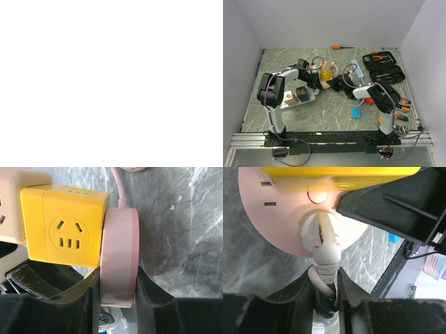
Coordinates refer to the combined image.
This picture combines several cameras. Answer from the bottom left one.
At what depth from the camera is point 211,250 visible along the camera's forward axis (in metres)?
0.10

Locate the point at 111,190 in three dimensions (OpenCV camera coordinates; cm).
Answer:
(0.1, -8.5, 21.5)

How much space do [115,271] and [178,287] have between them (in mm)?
73

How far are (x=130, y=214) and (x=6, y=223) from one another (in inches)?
3.65

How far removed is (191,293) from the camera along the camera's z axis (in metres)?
0.13

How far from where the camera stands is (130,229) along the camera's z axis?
0.11 meters

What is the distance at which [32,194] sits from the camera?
0.353 feet

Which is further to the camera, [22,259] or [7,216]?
[22,259]

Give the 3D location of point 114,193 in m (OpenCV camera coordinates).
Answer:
(0.005, -0.079, 0.208)

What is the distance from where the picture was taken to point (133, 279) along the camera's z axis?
0.366 ft

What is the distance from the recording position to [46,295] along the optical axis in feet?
0.57

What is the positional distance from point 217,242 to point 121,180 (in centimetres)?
13.1

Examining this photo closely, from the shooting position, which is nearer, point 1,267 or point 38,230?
point 38,230

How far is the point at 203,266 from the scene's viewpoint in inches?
4.42

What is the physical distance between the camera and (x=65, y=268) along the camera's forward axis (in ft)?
0.69

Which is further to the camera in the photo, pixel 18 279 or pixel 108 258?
pixel 18 279

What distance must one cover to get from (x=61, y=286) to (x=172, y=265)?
136 mm
